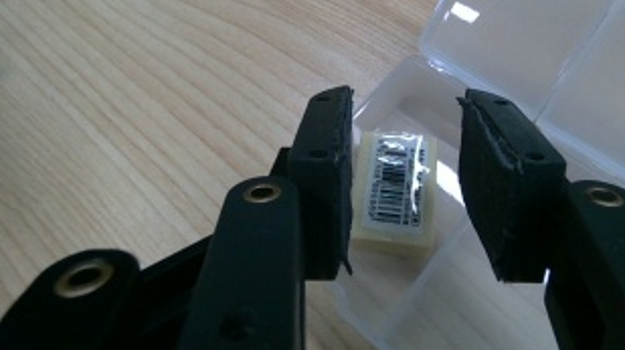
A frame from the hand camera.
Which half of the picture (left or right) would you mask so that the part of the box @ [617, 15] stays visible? Left
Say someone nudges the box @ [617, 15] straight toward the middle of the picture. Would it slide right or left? Left
